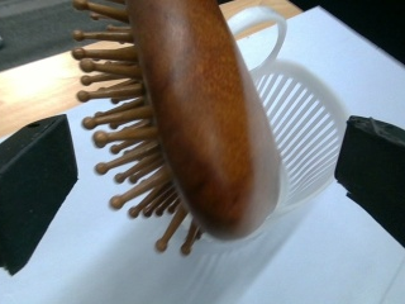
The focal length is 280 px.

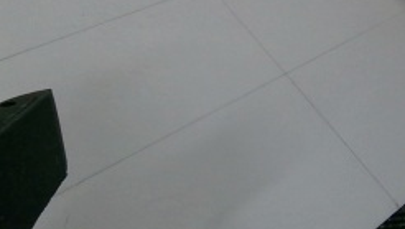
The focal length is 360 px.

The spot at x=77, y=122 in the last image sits two hundred three millimetres from the camera.
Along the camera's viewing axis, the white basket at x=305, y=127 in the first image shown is two hundred twenty-nine millimetres out.
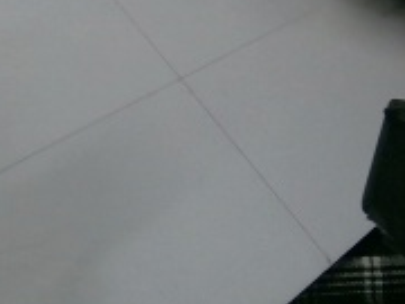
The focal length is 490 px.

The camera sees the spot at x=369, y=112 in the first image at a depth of three hundred sixty-four millimetres.
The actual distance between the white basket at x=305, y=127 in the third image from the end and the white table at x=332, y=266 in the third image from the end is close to one hundred twenty millimetres.
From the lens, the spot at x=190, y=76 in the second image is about two hundred twenty-nine millimetres away.
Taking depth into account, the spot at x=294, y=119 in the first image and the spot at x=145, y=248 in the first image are one hundred sixty millimetres apart.
